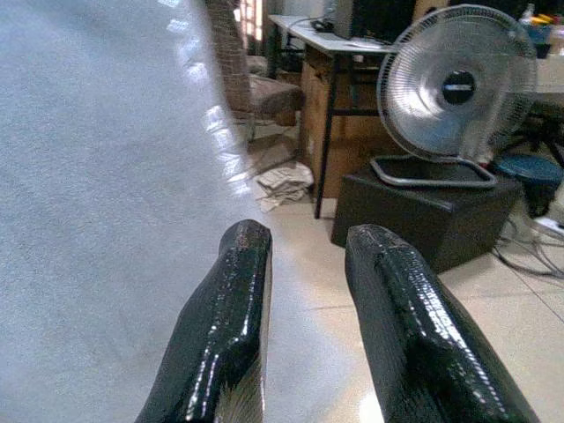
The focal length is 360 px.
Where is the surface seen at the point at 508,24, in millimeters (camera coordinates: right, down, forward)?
(628, -503, 986)

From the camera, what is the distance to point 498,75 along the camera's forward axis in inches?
40.07

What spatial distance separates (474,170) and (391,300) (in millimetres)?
1284

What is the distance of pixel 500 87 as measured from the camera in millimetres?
1024

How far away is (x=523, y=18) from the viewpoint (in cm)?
121.2

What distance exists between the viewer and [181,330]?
0.06m

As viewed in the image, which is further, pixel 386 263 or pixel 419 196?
pixel 419 196

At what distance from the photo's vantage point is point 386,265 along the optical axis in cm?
7.1

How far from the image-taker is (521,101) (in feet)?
3.37

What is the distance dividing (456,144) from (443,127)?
6.5cm

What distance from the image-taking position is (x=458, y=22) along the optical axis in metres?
1.00

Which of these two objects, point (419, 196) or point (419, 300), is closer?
point (419, 300)

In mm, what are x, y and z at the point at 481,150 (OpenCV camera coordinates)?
(602, -170, 1072)

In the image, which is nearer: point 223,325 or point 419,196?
point 223,325

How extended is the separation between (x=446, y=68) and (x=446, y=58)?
27 millimetres

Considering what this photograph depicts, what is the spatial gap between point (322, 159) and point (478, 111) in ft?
1.70

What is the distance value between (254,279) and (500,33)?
1.22m

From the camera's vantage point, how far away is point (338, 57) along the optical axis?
1.14m

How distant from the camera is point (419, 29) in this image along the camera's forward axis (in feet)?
3.34

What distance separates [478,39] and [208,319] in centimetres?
120.4

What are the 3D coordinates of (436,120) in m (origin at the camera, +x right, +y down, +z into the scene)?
(0.464, -0.259, 1.066)
